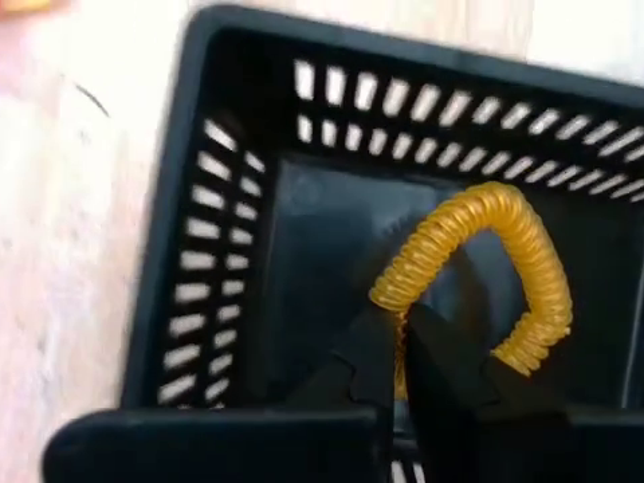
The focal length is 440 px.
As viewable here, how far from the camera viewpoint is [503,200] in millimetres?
99

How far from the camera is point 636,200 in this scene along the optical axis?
12.7cm

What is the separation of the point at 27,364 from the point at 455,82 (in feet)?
0.46

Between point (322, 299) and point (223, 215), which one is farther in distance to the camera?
point (322, 299)

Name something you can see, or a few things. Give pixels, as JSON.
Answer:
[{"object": "yellow coil ring", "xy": [485, 274]}]

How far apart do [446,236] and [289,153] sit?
0.06 metres

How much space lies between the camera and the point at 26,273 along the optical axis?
0.13 metres

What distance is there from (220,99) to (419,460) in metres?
0.11

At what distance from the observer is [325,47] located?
8.2 centimetres

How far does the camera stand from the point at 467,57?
0.08 m

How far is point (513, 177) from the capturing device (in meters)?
0.12

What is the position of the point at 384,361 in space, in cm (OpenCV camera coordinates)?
(1.0, 2.0, 7.2)

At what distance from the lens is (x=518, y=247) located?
4.02 inches

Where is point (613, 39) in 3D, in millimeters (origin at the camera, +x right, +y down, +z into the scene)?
(97, -67, 137)

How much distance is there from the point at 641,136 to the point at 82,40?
0.15 meters

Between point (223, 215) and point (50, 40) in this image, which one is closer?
point (223, 215)

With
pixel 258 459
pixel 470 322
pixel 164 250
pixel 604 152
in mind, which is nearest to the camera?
pixel 258 459

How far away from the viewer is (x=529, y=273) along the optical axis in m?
0.10
